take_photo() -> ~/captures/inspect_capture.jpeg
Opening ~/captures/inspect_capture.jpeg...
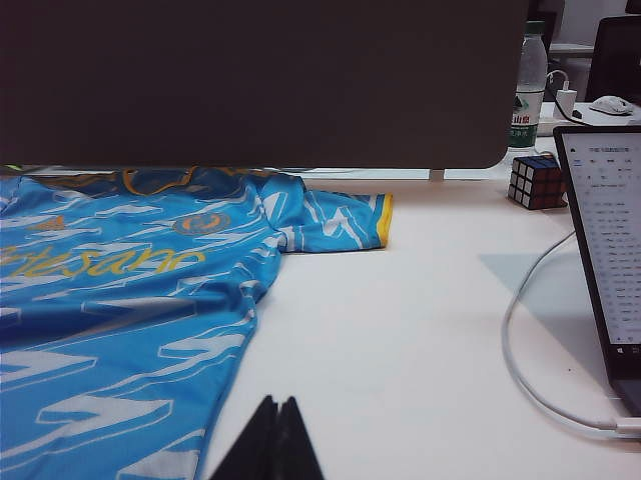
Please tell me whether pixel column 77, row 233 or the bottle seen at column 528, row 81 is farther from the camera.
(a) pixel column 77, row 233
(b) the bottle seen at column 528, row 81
(b) the bottle seen at column 528, row 81
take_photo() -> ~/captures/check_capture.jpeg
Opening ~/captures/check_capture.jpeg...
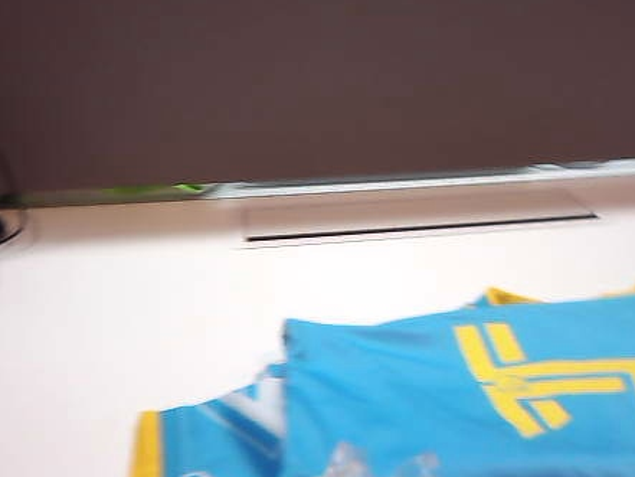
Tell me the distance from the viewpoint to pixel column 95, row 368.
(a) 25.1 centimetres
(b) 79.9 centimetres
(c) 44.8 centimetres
(c) 44.8 centimetres
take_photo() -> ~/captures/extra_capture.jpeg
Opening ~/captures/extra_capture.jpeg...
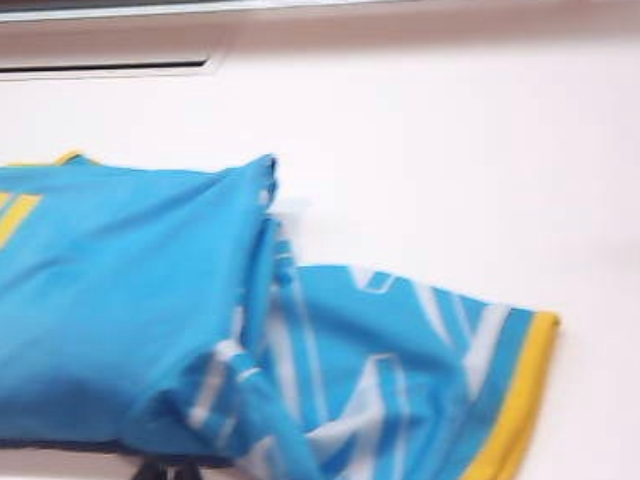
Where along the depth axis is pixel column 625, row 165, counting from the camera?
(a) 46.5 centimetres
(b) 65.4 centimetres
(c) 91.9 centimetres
(a) 46.5 centimetres
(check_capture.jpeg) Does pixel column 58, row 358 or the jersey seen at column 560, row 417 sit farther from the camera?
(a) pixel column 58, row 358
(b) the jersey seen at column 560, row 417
(a) pixel column 58, row 358
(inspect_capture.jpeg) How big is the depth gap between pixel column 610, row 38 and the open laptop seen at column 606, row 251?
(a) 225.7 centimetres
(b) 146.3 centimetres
(b) 146.3 centimetres
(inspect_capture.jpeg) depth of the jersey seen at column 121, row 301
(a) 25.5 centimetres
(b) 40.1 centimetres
(b) 40.1 centimetres
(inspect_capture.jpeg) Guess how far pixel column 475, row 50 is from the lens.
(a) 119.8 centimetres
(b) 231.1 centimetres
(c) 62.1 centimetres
(c) 62.1 centimetres
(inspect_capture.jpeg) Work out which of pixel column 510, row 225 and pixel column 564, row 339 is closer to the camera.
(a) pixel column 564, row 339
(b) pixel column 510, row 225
(a) pixel column 564, row 339
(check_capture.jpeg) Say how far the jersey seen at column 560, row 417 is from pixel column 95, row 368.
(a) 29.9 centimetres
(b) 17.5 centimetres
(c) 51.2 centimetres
(a) 29.9 centimetres
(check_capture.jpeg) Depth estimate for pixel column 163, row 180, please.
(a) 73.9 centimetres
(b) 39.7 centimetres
(a) 73.9 centimetres
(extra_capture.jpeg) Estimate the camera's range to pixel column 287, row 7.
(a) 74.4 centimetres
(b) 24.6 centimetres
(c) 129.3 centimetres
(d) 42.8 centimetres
(a) 74.4 centimetres
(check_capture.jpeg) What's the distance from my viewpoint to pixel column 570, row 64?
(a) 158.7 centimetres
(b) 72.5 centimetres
(b) 72.5 centimetres
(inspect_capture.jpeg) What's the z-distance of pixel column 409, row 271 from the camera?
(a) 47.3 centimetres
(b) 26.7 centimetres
(a) 47.3 centimetres
